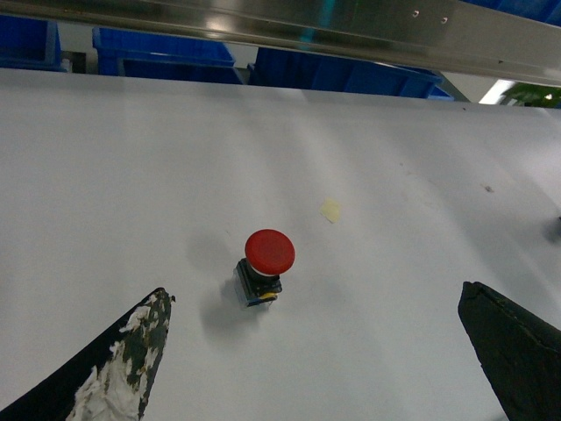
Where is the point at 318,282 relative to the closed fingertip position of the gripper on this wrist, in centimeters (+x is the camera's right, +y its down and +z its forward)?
(2.0, 4.0, 24.8)

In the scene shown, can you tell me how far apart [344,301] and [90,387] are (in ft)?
0.974

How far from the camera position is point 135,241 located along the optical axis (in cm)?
31.6

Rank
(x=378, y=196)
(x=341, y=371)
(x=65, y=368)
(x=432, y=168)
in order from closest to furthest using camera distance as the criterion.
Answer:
1. (x=65, y=368)
2. (x=341, y=371)
3. (x=378, y=196)
4. (x=432, y=168)

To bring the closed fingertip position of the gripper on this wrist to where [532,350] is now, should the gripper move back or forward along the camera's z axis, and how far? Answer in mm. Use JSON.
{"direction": "back", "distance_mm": 21}

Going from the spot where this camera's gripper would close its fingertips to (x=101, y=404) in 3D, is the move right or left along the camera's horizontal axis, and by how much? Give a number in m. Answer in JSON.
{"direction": "left", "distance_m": 0.046}

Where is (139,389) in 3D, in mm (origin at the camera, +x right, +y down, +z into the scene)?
(-35, 40, 84)

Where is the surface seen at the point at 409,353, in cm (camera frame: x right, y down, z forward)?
(11.2, 12.6, 33.3)

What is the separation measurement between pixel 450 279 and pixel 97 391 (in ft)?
1.341

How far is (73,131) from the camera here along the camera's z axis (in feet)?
1.214

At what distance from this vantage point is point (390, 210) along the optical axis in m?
0.449

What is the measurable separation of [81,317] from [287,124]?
34.4cm

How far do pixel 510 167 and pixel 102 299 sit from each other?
0.656 metres

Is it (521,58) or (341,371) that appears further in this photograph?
(521,58)

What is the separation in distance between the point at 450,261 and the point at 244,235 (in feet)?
0.822

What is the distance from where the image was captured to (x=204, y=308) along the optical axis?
11.71 inches

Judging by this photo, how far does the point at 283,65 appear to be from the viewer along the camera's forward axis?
2.997ft

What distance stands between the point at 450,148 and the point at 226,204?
16.26 inches

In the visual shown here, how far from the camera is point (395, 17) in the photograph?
476 millimetres

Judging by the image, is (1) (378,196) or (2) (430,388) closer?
(2) (430,388)

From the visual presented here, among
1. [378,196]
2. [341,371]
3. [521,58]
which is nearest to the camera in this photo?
[341,371]

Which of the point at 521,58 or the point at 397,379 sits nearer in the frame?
the point at 397,379

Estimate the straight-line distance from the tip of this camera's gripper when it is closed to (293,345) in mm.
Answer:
219

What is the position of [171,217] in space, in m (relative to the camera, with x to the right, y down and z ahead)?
(-0.114, -0.002, 0.342)

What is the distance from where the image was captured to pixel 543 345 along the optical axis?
0.076 metres

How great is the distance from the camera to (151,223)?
33.1cm

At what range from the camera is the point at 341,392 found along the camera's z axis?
290 mm
